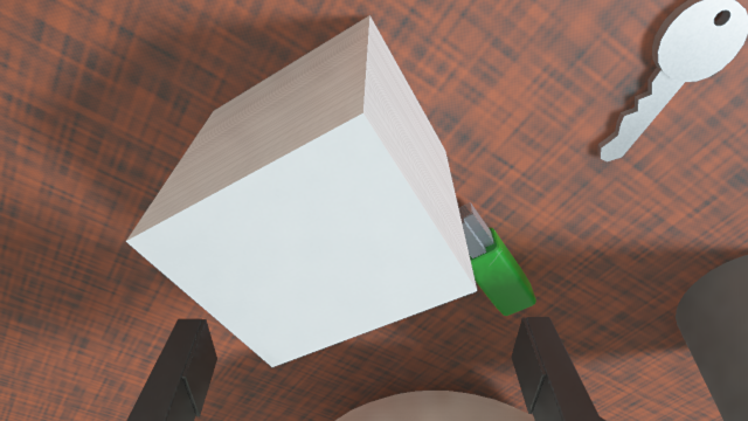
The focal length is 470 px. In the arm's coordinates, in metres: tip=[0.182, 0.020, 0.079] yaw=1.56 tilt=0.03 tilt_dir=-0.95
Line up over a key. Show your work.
Key: pixel (680, 62)
Where the gripper would land: (367, 259)
Gap right in the image ≈ 0.083 m
Gap up in the image ≈ 0.075 m
Image right, in the arm's axes = (cos(yaw), sin(yaw)) = (cos(1.56), sin(1.56)) = (0.011, 1.000)
Image up, in the arm's axes = (-sin(yaw), cos(yaw)) = (-1.000, 0.011)
Move = gap right · image right + gap up · image up = 0.083 · (0.011, 1.000) + 0.075 · (-1.000, 0.011) = (-0.074, 0.084) m
New position = tip + move = (0.182, 0.020) + (-0.074, 0.084) = (0.108, 0.104) m
Length of the move = √((-0.074)² + 0.084²) = 0.112 m
Lined up to begin with (within 0.02 m)? 0.112 ≥ 0.02, so no
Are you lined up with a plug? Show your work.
Plug: pixel (494, 266)
Where the gripper would land: (367, 259)
Gap right in the image ≈ 0.043 m
Gap up in the image ≈ 0.009 m
Image right, in the arm's axes = (cos(yaw), sin(yaw)) = (cos(1.56), sin(1.56)) = (0.011, 1.000)
Image up, in the arm's axes = (-sin(yaw), cos(yaw)) = (-1.000, 0.011)
Move = gap right · image right + gap up · image up = 0.043 · (0.011, 1.000) + 0.009 · (-1.000, 0.011) = (-0.009, 0.043) m
New position = tip + move = (0.182, 0.020) + (-0.009, 0.043) = (0.173, 0.063) m
Length of the move = √((-0.009)² + 0.043²) = 0.044 m
Lined up (within 0.02 m)? 0.044 ≥ 0.02, so no
